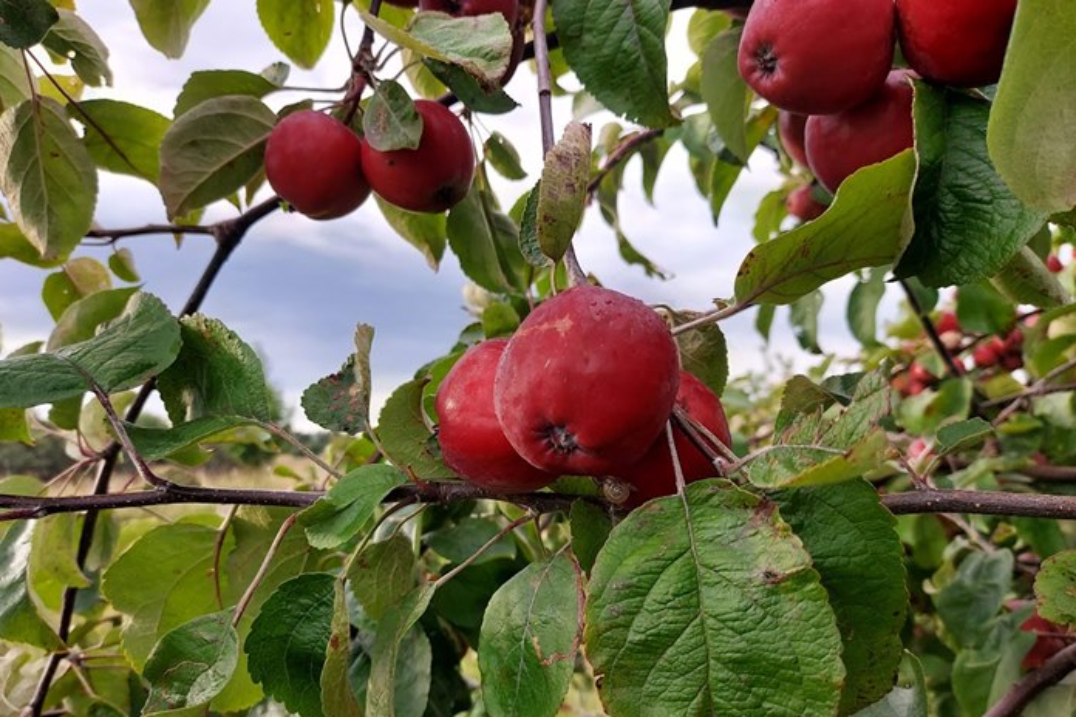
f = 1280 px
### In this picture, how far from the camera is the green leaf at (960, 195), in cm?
35.8 cm

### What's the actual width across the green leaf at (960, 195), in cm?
3.7 cm

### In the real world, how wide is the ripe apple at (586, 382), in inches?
1.9 in

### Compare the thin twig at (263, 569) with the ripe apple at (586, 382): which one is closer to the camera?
the ripe apple

